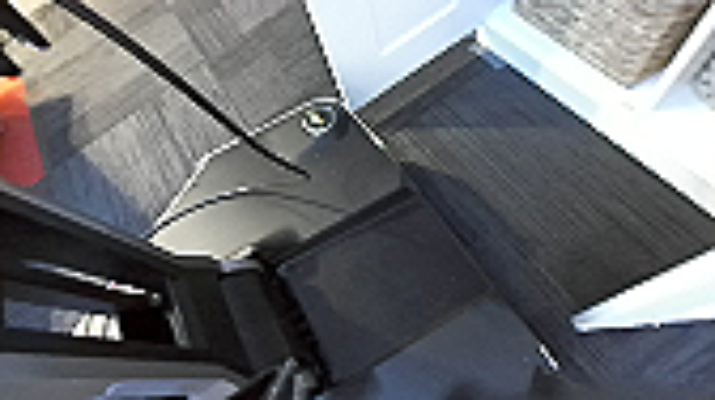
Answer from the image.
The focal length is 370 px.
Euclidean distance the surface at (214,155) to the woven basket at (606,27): 71 centimeters
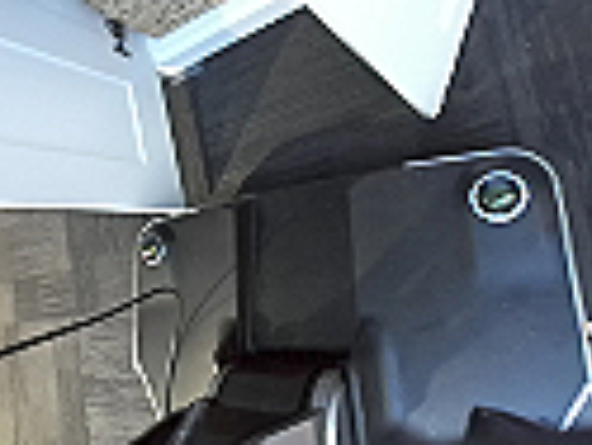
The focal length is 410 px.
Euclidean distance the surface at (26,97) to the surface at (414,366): 77 centimeters
